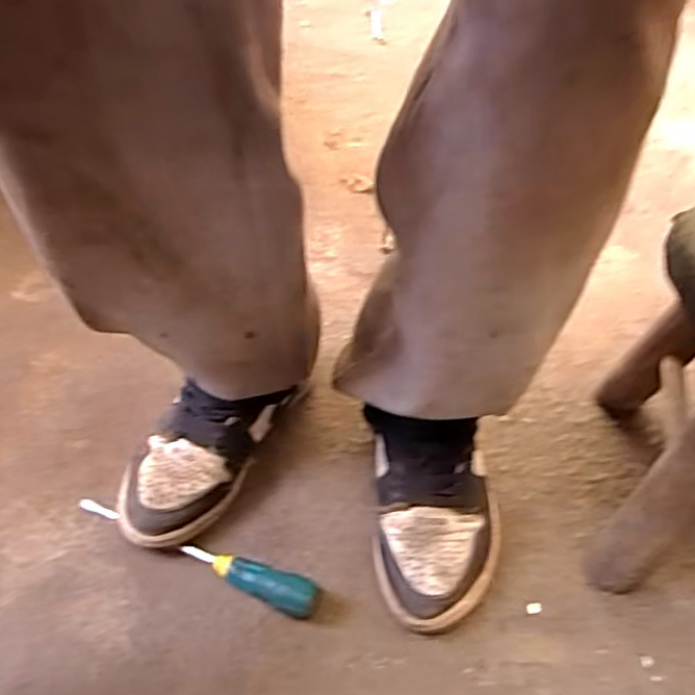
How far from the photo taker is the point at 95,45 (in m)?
0.313

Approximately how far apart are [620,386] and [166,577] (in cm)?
47.8

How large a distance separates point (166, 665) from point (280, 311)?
28.7 centimetres

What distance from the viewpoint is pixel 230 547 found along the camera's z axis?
57.1 centimetres

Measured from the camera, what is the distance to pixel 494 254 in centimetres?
34.9

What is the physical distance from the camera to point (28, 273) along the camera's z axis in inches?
33.00

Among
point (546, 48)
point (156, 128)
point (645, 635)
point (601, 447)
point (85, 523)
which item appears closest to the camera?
point (546, 48)

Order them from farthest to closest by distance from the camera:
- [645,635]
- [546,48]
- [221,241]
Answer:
[645,635] > [221,241] > [546,48]

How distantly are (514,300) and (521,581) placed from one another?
0.960 feet

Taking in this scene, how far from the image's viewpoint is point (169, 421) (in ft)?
2.021

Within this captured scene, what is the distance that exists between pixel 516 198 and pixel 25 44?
0.222 metres

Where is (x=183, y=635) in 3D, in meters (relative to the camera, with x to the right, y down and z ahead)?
(-0.133, 0.233, 0.518)

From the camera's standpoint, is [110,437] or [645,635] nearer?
[645,635]

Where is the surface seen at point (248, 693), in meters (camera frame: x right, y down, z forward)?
(-0.076, 0.262, 0.481)

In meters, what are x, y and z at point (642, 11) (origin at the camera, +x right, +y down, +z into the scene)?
(0.109, -0.122, 0.267)

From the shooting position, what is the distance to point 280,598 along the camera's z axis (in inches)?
20.53

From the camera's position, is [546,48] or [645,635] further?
[645,635]

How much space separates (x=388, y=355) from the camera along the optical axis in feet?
1.600

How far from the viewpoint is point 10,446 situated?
2.170 ft

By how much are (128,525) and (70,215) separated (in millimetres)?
296

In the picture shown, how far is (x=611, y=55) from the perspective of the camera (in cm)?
27.4

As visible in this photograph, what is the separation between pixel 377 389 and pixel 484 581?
192 millimetres

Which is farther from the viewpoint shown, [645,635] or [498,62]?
[645,635]
